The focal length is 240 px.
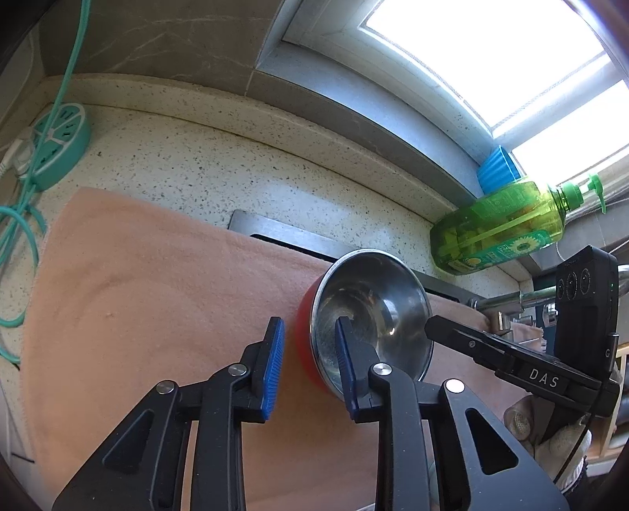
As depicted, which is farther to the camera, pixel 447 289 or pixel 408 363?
pixel 447 289

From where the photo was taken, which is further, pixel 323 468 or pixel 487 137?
pixel 487 137

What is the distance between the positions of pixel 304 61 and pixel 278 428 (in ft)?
1.201

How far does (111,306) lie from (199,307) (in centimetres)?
6.8

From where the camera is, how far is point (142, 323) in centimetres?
13.3

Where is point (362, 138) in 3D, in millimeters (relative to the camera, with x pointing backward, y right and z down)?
(-246, 59, -140)

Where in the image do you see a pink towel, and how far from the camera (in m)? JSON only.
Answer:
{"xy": [137, 295], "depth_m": 0.136}

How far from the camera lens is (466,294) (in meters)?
0.349

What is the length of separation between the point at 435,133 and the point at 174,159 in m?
0.352

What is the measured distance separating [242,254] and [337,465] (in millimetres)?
202

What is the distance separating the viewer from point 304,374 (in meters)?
0.172

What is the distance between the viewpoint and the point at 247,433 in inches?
5.50

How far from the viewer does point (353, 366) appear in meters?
0.082

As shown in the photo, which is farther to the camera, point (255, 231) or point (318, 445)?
point (255, 231)

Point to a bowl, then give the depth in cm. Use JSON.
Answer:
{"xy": [369, 307], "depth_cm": 19.0}

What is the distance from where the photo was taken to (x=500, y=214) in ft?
0.752

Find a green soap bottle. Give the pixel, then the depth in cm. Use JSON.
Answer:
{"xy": [499, 232], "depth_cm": 23.0}

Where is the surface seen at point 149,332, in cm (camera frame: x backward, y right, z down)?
(-13.4, -11.0, 4.9)

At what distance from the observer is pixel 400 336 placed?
18.1 centimetres

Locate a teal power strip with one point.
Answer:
[59, 145]

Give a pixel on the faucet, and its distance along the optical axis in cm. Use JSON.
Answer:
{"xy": [511, 300], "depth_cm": 27.2}

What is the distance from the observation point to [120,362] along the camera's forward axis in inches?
4.60
